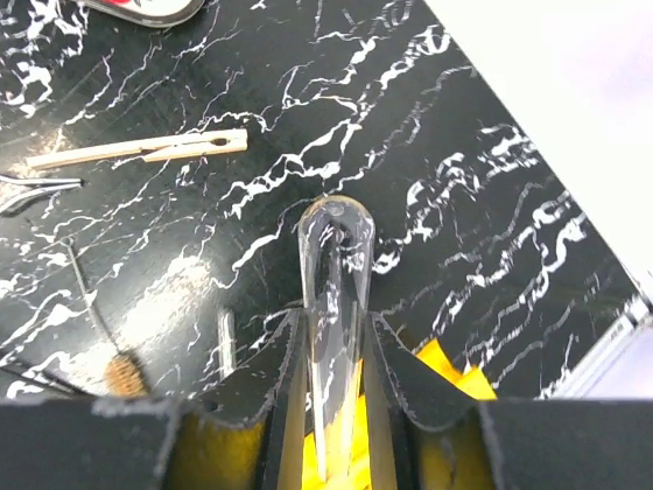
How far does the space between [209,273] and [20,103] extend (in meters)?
0.21

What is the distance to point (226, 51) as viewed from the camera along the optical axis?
41.6 centimetres

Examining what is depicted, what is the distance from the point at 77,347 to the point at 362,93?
0.35 metres

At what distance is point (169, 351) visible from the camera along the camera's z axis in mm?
415

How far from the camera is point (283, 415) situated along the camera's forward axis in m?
0.08

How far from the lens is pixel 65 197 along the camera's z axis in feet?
1.29

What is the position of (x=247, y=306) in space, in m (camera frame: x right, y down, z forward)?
(-0.073, 0.057, 0.428)

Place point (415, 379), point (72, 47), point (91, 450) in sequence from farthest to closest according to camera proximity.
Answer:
1. point (72, 47)
2. point (415, 379)
3. point (91, 450)

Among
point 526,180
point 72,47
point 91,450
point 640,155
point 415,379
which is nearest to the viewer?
point 91,450

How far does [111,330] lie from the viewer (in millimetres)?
404

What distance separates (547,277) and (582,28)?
246mm

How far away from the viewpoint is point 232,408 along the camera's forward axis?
0.07 meters

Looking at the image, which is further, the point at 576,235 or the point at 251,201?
the point at 576,235

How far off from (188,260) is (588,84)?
0.40 m

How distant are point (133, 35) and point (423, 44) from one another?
0.27m

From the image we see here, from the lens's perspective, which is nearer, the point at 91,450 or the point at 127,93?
the point at 91,450

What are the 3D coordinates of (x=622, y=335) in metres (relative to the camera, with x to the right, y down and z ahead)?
(0.364, 0.111, 0.541)

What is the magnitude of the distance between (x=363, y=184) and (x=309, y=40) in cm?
14.2

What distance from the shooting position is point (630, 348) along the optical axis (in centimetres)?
57.4

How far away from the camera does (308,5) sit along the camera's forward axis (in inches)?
16.89

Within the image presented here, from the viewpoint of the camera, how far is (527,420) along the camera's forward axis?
3.2 centimetres

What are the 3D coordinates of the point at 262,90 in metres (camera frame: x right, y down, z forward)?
(-0.058, -0.141, 0.424)

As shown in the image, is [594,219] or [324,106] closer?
[324,106]
